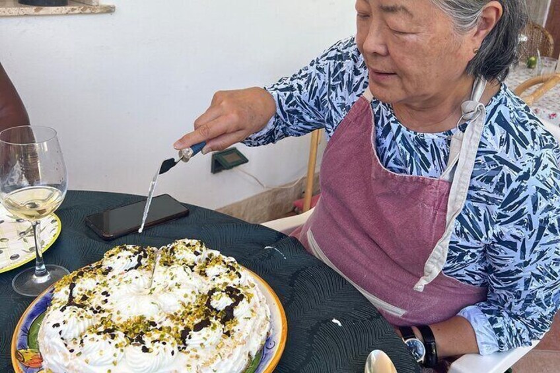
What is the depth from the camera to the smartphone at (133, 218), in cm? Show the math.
Edge pixels: (92, 230), (181, 202)
Real size across the view ~ 20.0 cm
Size in pixels = sqrt((181 - 92)**2 + (230 - 202)**2) = 93 px
Focal length ~ 500 px
Distance = focal length * real size / size in pixels = 500 * 20.0 / 93 = 107.5 cm
